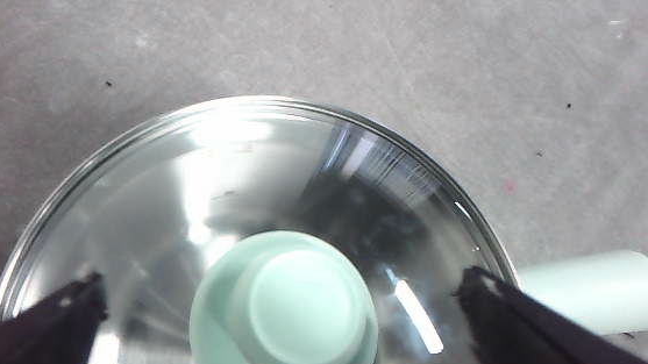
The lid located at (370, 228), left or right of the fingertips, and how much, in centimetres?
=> right 2.9
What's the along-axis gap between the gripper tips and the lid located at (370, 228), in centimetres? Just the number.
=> 6.2
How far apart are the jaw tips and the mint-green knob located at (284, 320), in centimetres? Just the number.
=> 0.8
